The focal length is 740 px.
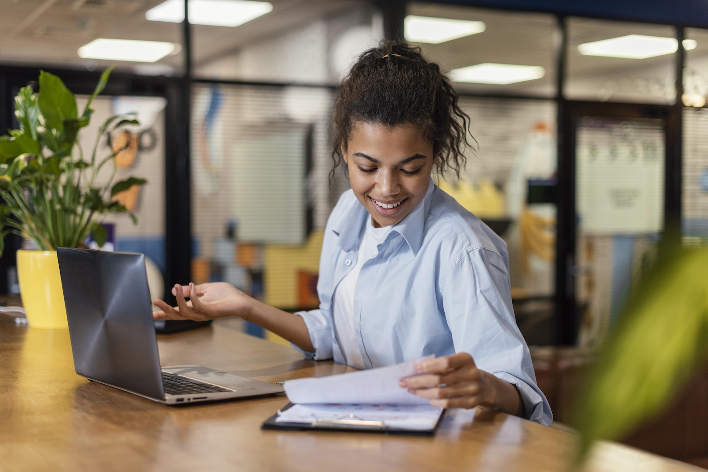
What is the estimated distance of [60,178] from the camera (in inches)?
89.9

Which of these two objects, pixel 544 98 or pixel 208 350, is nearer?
pixel 208 350

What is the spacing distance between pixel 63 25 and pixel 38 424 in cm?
323

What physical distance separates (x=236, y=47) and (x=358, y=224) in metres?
2.72

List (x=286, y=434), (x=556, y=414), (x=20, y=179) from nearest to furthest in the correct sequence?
1. (x=286, y=434)
2. (x=20, y=179)
3. (x=556, y=414)

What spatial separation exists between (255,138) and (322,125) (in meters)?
0.42

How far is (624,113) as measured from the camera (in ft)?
16.8

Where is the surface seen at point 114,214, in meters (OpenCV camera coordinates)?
(-1.30, -0.12, 4.03)

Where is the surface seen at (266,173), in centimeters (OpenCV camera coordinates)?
(-51, -37, 434)

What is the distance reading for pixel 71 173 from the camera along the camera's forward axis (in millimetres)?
2223

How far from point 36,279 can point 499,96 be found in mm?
3393

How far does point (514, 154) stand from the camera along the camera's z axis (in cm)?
488

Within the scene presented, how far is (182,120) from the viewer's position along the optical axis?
4.17m

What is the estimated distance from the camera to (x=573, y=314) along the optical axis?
5000mm

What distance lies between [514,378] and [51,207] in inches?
60.7

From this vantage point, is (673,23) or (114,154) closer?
(114,154)

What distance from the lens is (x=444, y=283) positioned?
148 cm

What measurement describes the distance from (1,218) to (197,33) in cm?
215

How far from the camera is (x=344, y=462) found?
0.89 metres

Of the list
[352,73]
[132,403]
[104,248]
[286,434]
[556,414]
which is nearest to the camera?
[286,434]

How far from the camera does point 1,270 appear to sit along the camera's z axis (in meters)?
3.88

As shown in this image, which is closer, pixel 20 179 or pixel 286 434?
pixel 286 434

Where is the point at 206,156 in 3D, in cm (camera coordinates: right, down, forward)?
(-84, -46, 425)
